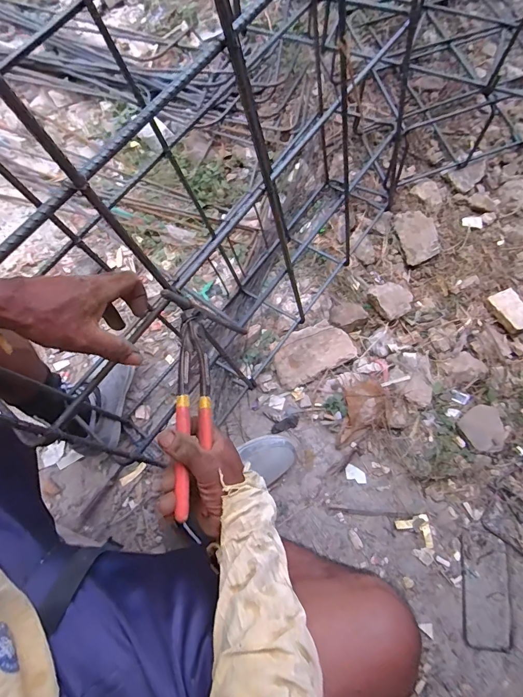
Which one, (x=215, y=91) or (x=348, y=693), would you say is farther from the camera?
(x=215, y=91)

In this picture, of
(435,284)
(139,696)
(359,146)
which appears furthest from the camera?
(359,146)

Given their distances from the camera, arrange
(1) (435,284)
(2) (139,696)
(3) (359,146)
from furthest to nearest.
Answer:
(3) (359,146) > (1) (435,284) > (2) (139,696)

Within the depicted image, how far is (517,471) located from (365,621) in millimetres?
592

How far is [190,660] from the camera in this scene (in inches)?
14.04

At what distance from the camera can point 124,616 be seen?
0.378 metres

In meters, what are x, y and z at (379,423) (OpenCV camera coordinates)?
(0.247, 0.158, 0.815)

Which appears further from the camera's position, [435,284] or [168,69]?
[168,69]

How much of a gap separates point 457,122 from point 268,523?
1148 mm

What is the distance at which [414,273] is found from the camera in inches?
36.76

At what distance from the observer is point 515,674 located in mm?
661

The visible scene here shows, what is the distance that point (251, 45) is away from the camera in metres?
1.118

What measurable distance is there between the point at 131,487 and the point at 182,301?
50.2 centimetres

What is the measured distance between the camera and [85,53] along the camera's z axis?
3.607 ft

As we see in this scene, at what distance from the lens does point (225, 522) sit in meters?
0.379

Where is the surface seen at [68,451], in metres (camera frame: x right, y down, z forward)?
(-0.399, 0.213, 0.805)

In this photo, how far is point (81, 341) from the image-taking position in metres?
0.357

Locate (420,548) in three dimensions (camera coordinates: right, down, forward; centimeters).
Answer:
(30.0, 37.8, 73.8)

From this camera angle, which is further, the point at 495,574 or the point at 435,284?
the point at 435,284

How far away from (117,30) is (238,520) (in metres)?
1.421

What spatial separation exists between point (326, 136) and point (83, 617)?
3.706ft

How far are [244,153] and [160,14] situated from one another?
1.951 feet

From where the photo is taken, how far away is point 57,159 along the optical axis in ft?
0.890
